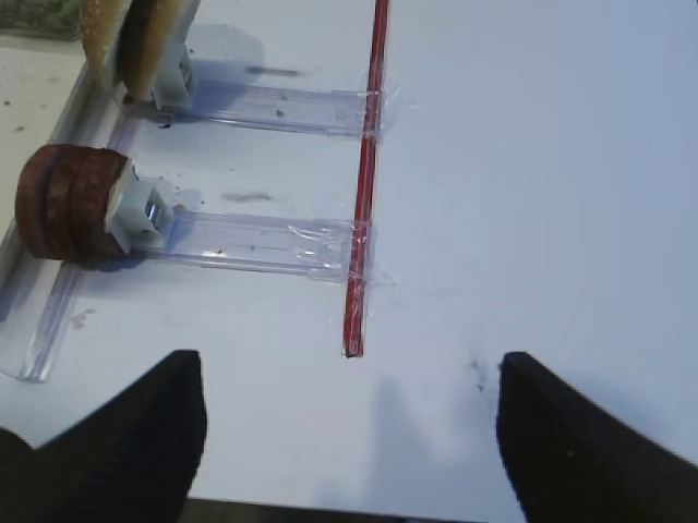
Verify: the surface at (277, 361) has smaller depth from the camera than the surface at (52, 462). (yes/no)
=> no
am i right that the surface at (429, 267) is further from camera than the surface at (58, 169)
(yes/no)
=> yes
How much distance separates the camera from the surface at (430, 291)? A rough figure will do.
=> 12 in
Would you say the surface at (639, 506) or the surface at (386, 238) is farther from the camera?
=> the surface at (386, 238)
what is distance between the surface at (639, 506) and the surface at (52, 462)
A rough figure will do.
=> 3 in
